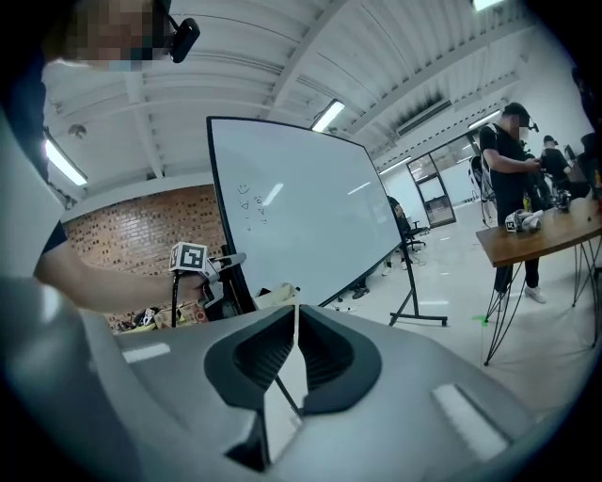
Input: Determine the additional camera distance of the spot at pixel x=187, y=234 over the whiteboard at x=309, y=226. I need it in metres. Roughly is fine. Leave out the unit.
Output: 1.05
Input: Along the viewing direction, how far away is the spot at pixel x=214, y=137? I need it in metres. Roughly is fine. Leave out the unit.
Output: 0.37
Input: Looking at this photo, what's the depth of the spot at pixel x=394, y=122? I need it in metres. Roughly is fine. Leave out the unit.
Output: 1.97
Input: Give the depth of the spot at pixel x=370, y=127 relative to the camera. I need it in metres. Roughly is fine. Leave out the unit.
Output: 2.06
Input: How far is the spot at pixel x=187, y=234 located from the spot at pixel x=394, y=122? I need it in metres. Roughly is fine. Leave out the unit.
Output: 3.87
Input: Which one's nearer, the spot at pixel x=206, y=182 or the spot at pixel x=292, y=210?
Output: spot at pixel x=292, y=210
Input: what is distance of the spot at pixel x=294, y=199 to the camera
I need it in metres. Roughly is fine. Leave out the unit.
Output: 0.45
